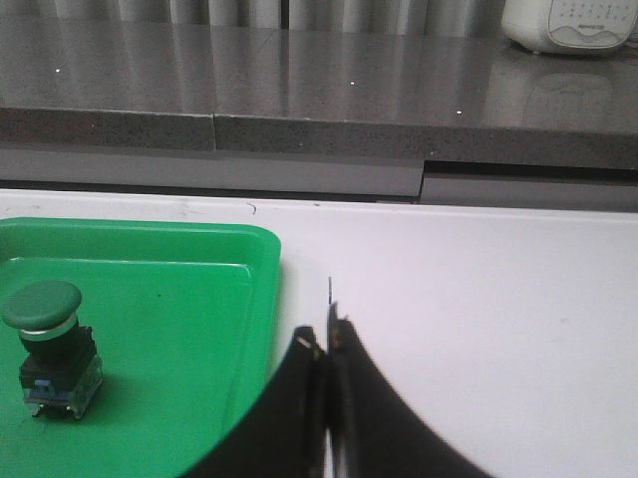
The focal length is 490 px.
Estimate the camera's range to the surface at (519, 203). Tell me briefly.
Measured from the camera, the surface at (519, 203) is 562 mm away.
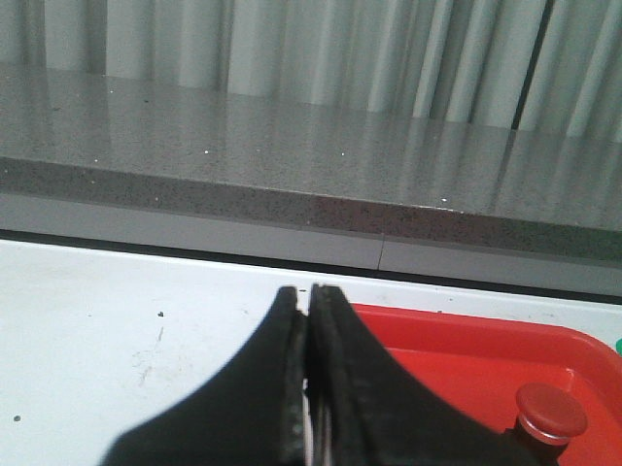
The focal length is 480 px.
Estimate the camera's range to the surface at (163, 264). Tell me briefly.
Measured from the camera, the surface at (163, 264) is 523 mm away.
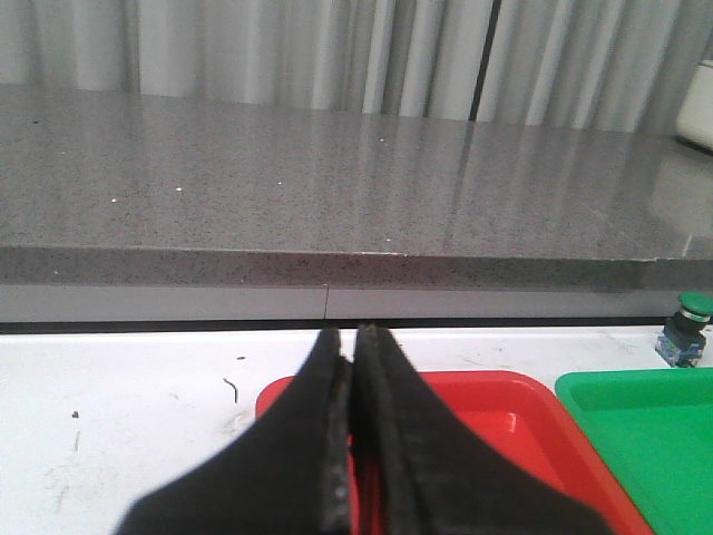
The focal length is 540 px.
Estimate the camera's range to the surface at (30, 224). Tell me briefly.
Measured from the camera, the surface at (30, 224) is 530 mm away.
